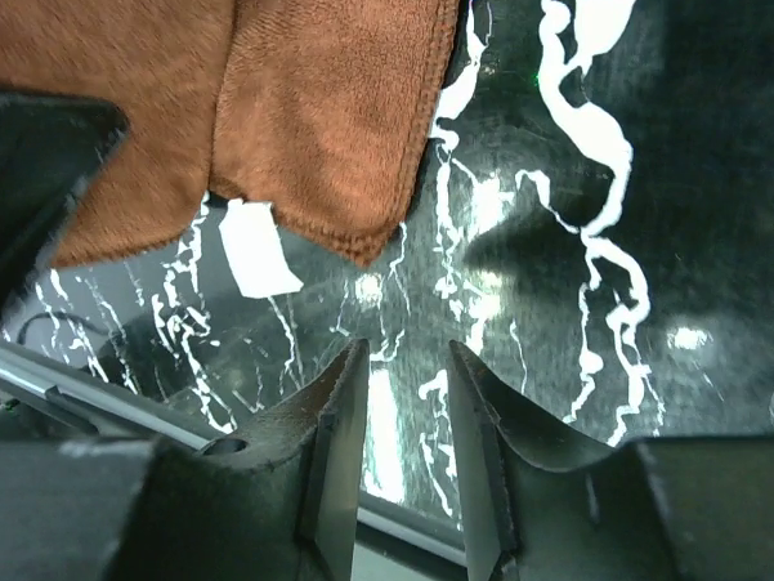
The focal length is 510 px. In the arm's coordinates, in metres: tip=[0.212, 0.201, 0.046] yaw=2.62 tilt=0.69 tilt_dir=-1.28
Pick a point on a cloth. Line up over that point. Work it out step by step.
Cloth: at (296, 107)
Where the gripper would land: (460, 306)
Gap right in the picture ~ -0.053 m
Gap up in the picture ~ 0.066 m
Picture right, in the arm's axes = (cos(yaw), sin(yaw)) = (cos(2.62), sin(2.62)) = (-0.867, 0.498)
Picture up, in the arm's axes = (-sin(yaw), cos(yaw)) = (-0.498, -0.867)
Move = gap right * picture right + gap up * picture up = -0.053 * (-0.867, 0.498) + 0.066 * (-0.498, -0.867) = (0.013, -0.084) m
Goal = tip + move = (0.212, 0.201) + (0.013, -0.084) = (0.225, 0.117) m
Length of the move = sqrt(0.013**2 + (-0.084)**2) = 0.085 m
Lined up before moving (within 0.02 m)? 0.085 >= 0.02, so no
